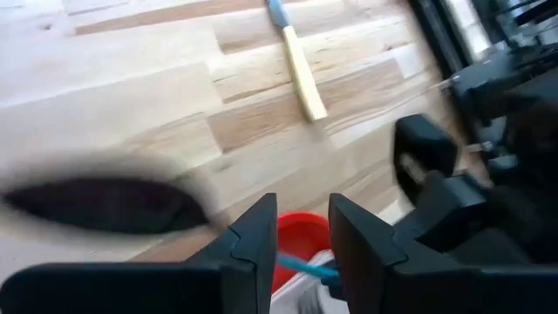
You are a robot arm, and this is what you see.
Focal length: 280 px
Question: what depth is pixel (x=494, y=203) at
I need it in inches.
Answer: 5.2 inches

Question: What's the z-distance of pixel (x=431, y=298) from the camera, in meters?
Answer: 0.046 meters

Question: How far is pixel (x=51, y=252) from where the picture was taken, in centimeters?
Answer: 19.2 centimeters

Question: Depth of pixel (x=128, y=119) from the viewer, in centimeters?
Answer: 23.0 centimeters

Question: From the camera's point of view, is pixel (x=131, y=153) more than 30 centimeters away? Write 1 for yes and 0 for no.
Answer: 0

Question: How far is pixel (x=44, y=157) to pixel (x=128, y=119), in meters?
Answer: 0.062 meters

